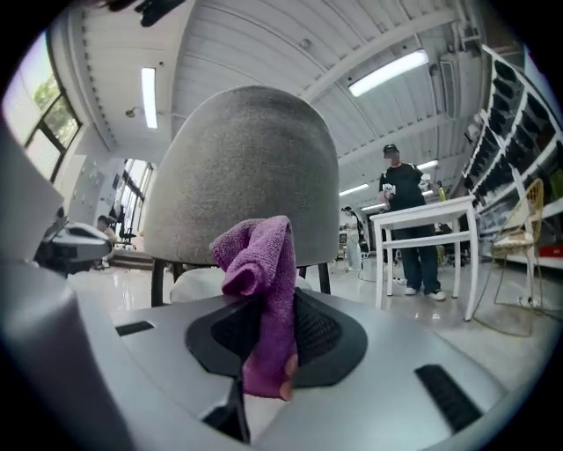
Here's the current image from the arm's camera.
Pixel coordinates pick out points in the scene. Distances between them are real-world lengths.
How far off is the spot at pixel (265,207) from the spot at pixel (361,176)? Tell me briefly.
Just about 16.3ft.
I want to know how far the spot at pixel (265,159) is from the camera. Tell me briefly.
I'd say 0.5ft.
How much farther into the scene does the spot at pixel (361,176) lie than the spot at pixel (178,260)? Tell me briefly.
That's about 12.5ft.
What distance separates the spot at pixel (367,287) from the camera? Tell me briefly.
Depth: 5.2ft.
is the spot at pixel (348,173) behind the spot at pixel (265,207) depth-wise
Yes
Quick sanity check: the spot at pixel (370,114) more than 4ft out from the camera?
Yes
